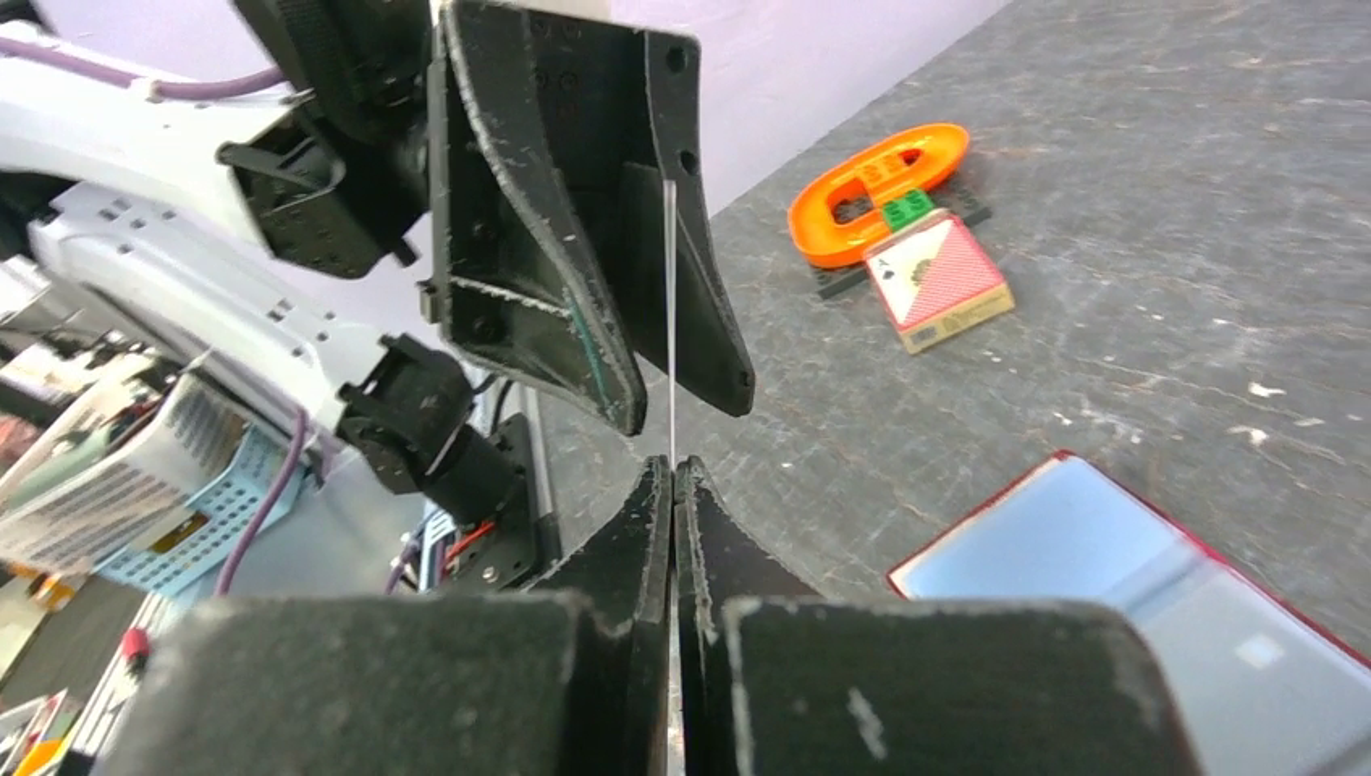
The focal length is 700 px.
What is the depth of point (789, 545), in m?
0.376
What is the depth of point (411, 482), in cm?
48.1
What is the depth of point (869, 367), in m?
0.438
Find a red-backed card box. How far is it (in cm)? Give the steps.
Position in the image: (938, 278)
Edges: (885, 303), (985, 253)
Apparent size = √((985 − 885)² + (303 − 253)²) = 112 px
Real size ≈ 6.5 cm
Depth = focal length × real size / apparent size = 700 × 6.5 / 112 = 40.6 cm
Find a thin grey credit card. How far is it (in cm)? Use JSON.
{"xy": [670, 291], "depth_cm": 20.3}
